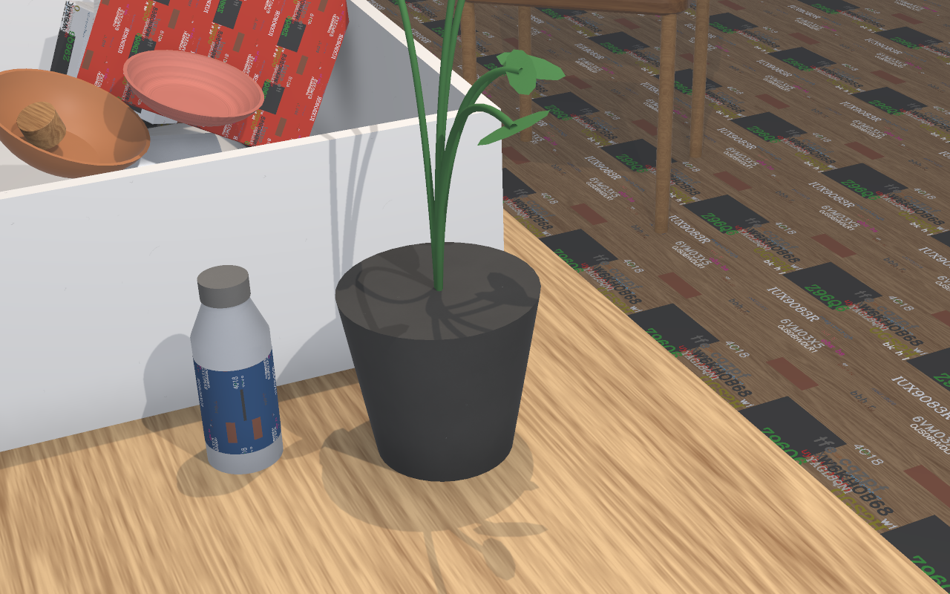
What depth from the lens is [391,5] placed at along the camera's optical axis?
159.87 inches

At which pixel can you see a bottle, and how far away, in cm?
[234,374], 83.5 cm

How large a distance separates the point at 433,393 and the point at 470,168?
0.19m

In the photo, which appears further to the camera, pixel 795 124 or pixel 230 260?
pixel 795 124

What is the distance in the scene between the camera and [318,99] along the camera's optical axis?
1.19 m

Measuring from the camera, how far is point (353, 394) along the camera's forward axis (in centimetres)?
94.5

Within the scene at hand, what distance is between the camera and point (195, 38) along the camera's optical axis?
3.806 feet

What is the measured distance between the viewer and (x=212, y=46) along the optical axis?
1.16 m

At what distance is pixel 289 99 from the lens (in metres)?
1.18

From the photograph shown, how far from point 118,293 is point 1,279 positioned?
71 millimetres

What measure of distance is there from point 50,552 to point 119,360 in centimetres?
14.3

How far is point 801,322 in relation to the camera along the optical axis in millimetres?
2400

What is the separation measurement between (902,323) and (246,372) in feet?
5.82

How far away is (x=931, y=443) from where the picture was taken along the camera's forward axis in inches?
81.81

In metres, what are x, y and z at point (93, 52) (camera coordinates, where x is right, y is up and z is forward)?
(-0.312, 0.200, 1.152)

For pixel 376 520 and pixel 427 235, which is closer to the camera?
pixel 376 520

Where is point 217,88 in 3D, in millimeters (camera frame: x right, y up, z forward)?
(-211, 171, 1157)
